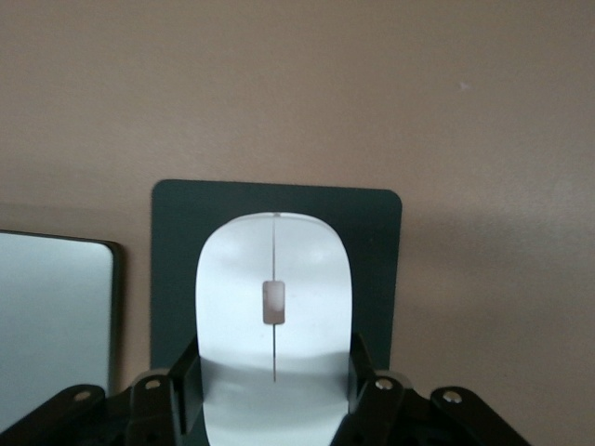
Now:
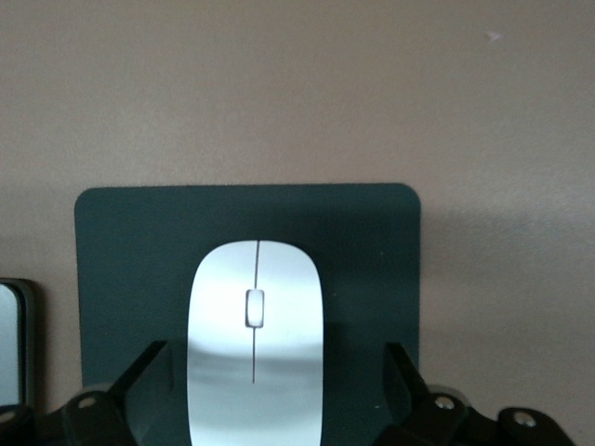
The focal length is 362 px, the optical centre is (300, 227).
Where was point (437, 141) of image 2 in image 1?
[417, 160]
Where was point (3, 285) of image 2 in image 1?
[100, 244]
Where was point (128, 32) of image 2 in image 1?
[197, 66]
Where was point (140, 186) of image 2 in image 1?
[199, 179]
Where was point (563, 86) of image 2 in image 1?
[512, 126]
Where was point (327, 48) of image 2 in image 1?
[342, 87]
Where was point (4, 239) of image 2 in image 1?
[99, 212]
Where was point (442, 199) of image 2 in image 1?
[418, 202]
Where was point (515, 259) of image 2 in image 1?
[468, 249]
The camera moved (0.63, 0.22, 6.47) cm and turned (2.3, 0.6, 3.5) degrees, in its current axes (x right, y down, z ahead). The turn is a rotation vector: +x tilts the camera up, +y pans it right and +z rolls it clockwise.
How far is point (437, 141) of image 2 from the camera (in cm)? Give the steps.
Match in image 1: (417, 160)
Lens distortion: small
With the camera's turn undone = (417, 160) rotated by (-2.3, -0.6, -3.5) degrees = (408, 168)
Parallax in x = 408 - 437 = -29 px
Pixels from centre = 408 - 300 = 108 px
Depth = (focal length × move right - pixels from centre × move ahead) / parallax = (362 × 0.63 - 108 × 6.47) / (-29) = (228.06 - 698.76) / (-29) = -470.7 / (-29) = 16.2 cm
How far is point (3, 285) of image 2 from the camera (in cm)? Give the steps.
Match in image 1: (100, 244)
Lens distortion: small
With the camera's turn undone = (100, 244) rotated by (-2.3, -0.6, -3.5) degrees = (96, 271)
Parallax in x = 96 - 3 = 93 px
Pixels from centre = 96 - 300 = -204 px
Depth = (focal length × move right - pixels from centre × move ahead) / parallax = (362 × 0.63 - (-204) × 6.47) / 93 = (228.06 - (-1319.88)) / 93 = 1547.94 / 93 = 16.6 cm
